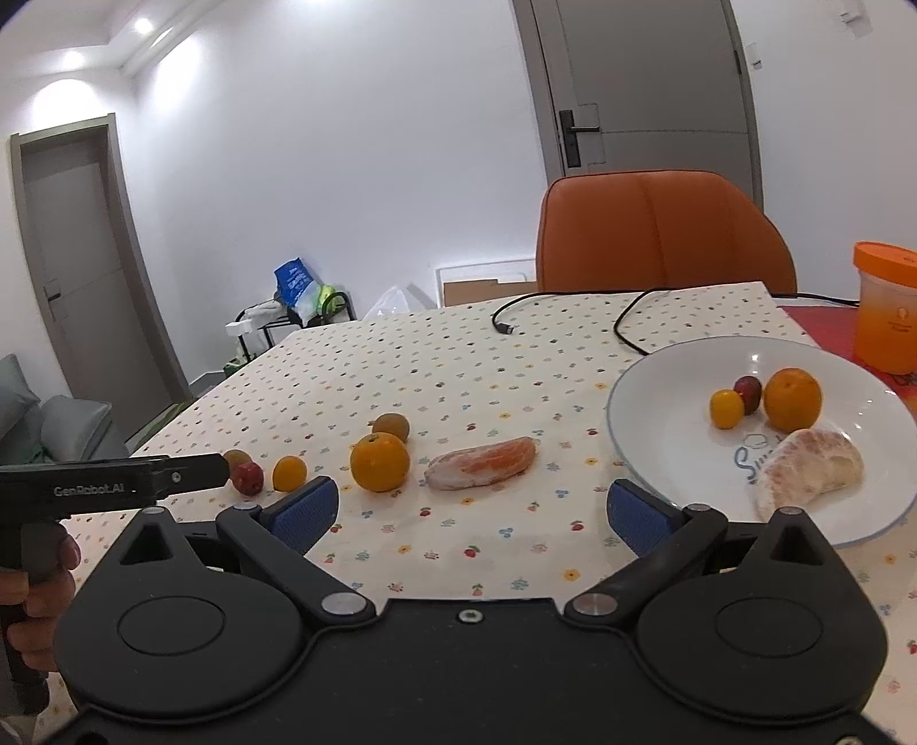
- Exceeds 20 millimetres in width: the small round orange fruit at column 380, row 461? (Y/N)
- Y.
